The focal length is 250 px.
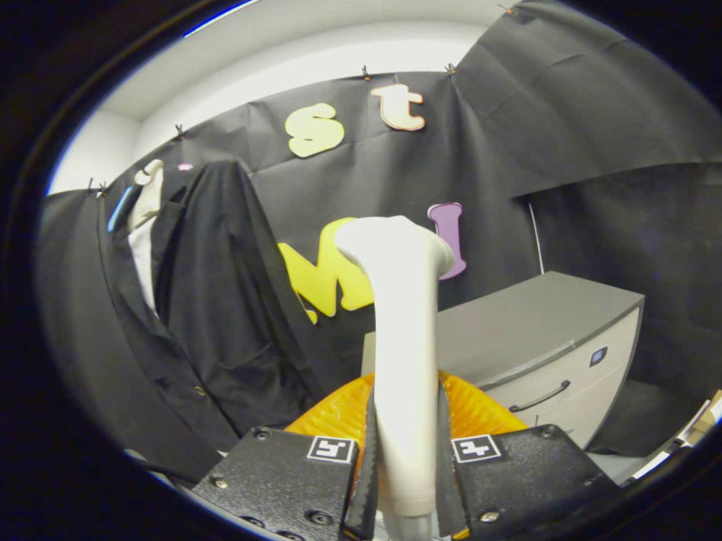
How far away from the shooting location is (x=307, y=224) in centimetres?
72.8

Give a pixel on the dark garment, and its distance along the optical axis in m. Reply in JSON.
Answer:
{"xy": [217, 316], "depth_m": 0.331}

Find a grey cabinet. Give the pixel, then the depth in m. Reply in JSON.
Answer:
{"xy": [542, 340], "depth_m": 0.301}

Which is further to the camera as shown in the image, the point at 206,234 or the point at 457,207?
the point at 457,207

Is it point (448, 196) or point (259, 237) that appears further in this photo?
point (448, 196)

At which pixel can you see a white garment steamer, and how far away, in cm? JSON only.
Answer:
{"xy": [403, 332], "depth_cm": 12.6}

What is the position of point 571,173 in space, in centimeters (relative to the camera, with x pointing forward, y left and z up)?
(41.8, -51.8, 29.8)

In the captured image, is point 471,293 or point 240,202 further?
point 471,293

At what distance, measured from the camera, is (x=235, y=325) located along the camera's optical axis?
33.3 cm

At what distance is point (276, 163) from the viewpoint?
0.720 metres

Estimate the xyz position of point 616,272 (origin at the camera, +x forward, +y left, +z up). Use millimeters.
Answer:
(406, -683, -1)

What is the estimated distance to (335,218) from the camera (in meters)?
0.745

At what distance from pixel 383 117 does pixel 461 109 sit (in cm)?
32.0

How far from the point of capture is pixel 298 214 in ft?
2.371

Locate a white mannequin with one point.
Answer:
[143, 208]

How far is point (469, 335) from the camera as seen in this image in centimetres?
41.9

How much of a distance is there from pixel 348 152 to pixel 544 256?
0.811m

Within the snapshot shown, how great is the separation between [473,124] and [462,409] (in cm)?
100.7

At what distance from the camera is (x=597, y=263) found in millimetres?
475

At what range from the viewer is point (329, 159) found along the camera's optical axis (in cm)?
73.0

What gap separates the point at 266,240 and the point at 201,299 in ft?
0.516
